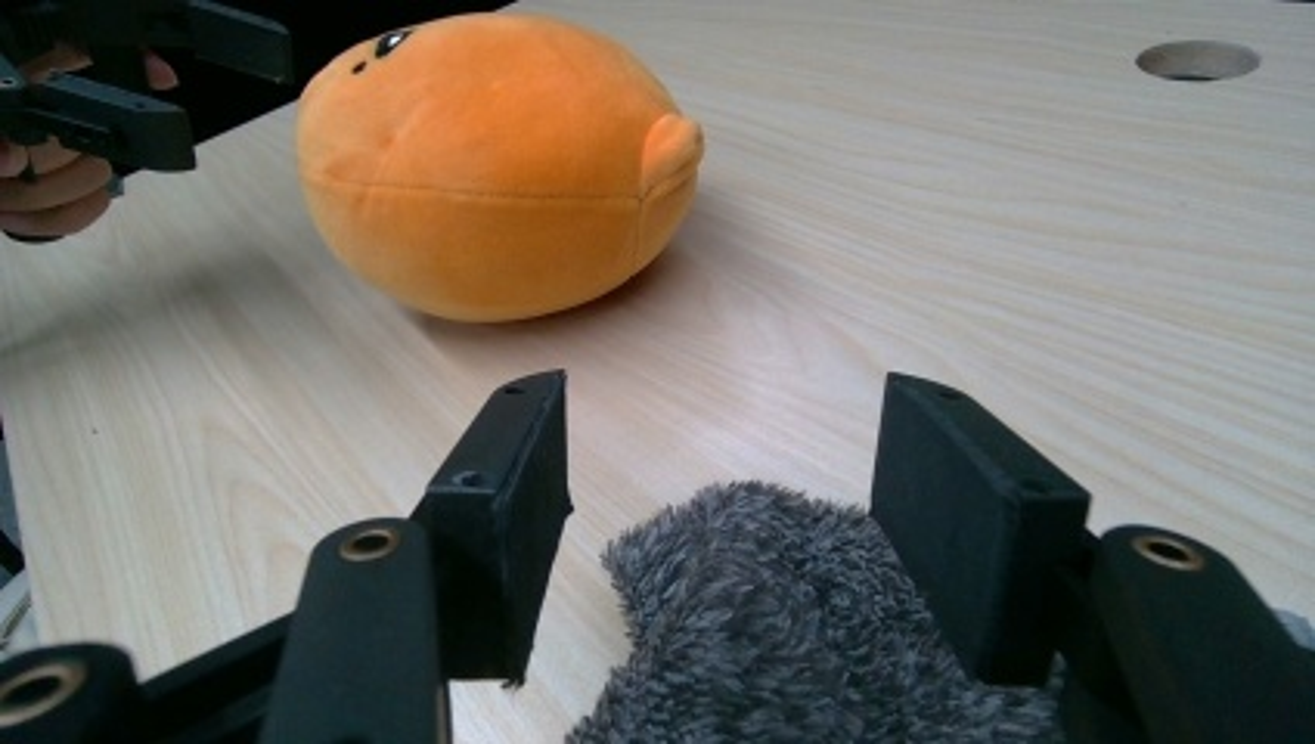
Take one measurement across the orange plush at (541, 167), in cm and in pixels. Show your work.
Actual size ≈ 13.4 cm
Edge pixels: (299, 167), (696, 167)
Apparent size = 696 - 299 = 397 px
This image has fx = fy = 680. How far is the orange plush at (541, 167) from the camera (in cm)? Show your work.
Depth = focal length × actual size / apparent size = 680 × 13.4 / 397 = 23.0 cm
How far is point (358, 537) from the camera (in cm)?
6.8
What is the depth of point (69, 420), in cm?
29.1
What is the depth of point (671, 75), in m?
0.440
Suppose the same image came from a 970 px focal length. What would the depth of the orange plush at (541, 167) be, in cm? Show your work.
Depth = focal length × actual size / apparent size = 970 × 13.4 / 397 = 32.7 cm
